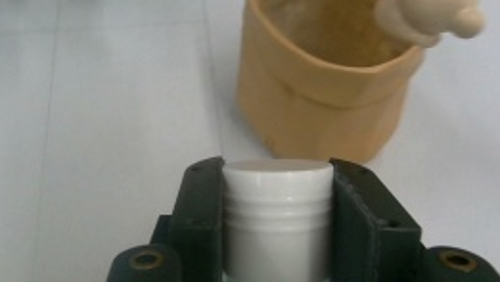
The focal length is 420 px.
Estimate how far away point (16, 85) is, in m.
0.234
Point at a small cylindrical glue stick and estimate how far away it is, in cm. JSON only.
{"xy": [276, 200], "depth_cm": 8.4}
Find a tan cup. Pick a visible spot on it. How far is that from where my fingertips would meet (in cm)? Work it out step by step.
Where the fingertips would meet: pixel (271, 194), depth ≈ 11.2 cm
Tan cup: pixel (324, 70), depth ≈ 15.0 cm
Forward = object depth - fingertip depth = 15.0 - 11.2 = 3.8 cm
Right of the fingertips ≈ 2.2 cm
Down from the fingertips ≈ -4.3 cm
Straight-line distance = sqrt(forward^2 + right^2 + down^2) = sqrt(3.8^2 + 2.2^2 + (-4.3)^2) = 6.1 cm
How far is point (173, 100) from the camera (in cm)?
23.5
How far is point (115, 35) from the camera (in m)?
0.255
